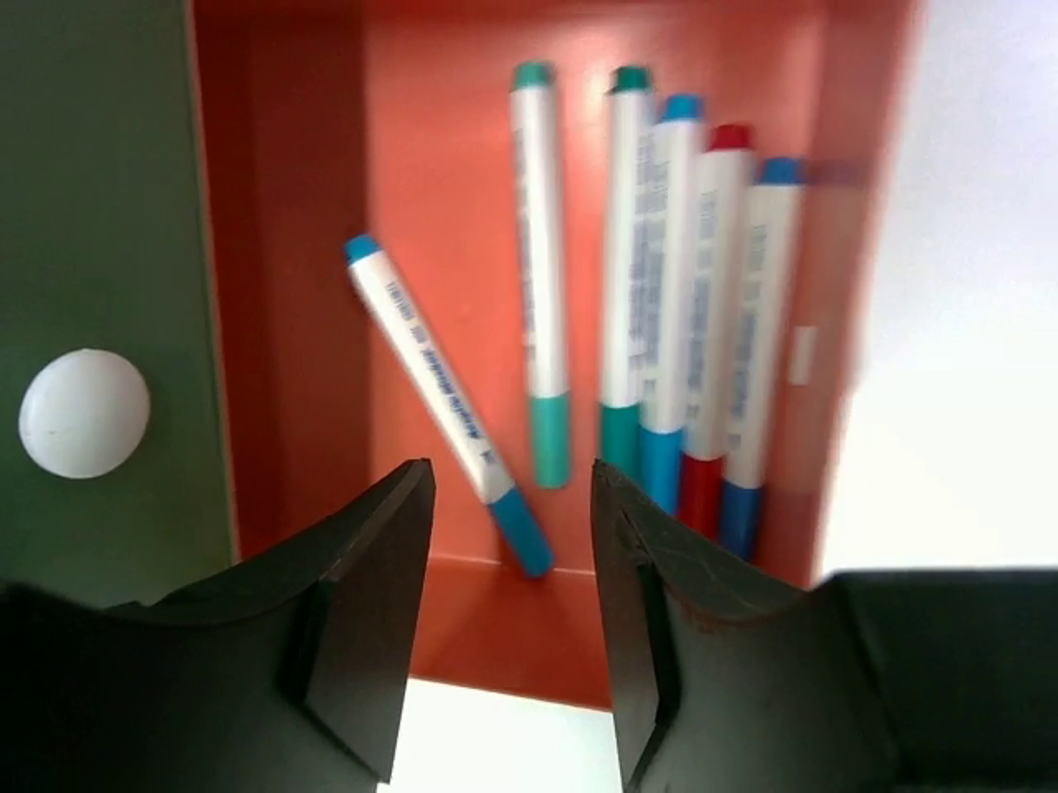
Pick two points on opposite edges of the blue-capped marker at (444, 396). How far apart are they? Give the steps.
Physical size ≈ 12.2 cm
Edges: (352, 240), (547, 570)
Apparent size = √((547 − 352)² + (570 − 240)²) = 383 px
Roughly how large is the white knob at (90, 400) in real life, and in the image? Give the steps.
Physical size ≈ 2.1 cm
Edges: (54, 473), (114, 354)
Apparent size = √((114 − 54)² + (473 − 354)²) = 133 px
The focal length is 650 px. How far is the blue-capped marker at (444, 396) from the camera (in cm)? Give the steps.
Distance from the camera = focal length × physical size / apparent size = 650 × 12.2 / 383 = 20.7 cm
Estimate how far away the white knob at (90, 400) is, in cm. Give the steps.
Distance from the camera = focal length × physical size / apparent size = 650 × 2.1 / 133 = 10.3 cm
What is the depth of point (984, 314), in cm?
18.0
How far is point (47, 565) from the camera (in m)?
0.108
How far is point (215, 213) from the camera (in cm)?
20.4
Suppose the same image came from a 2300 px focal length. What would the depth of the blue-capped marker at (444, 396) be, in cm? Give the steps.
Distance from the camera = focal length × physical size / apparent size = 2300 × 12.2 / 383 = 73.3 cm
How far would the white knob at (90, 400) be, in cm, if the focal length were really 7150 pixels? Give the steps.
Distance from the camera = focal length × physical size / apparent size = 7150 × 2.1 / 133 = 112.9 cm
